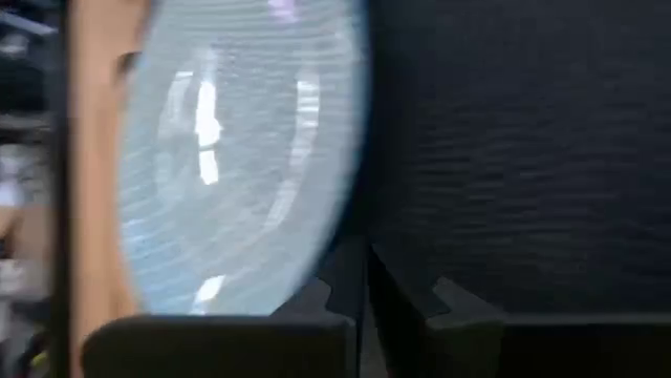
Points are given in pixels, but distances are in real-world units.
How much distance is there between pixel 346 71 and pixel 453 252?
0.236 ft

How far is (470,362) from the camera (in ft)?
0.142

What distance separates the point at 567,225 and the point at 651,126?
2.8 centimetres

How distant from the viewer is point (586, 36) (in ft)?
0.275

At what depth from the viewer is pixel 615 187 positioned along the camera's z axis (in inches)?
3.07

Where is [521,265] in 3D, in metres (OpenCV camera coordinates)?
(0.048, 0.019, 0.088)

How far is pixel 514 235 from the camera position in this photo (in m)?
0.090

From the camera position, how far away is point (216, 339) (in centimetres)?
3.4

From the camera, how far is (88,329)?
29.9cm

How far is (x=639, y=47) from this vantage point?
0.077 m

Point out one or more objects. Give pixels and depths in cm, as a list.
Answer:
- mat (503, 158): 9.3 cm

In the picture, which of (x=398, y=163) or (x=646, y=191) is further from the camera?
(x=398, y=163)

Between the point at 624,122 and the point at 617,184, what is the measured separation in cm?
1.4

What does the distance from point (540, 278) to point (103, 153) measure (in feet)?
1.158

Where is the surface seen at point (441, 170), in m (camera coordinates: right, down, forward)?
(0.032, -0.007, 0.104)

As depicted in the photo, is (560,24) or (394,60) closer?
(560,24)

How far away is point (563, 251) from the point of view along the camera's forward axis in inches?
3.28

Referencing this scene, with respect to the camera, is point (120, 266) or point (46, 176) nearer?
point (120, 266)
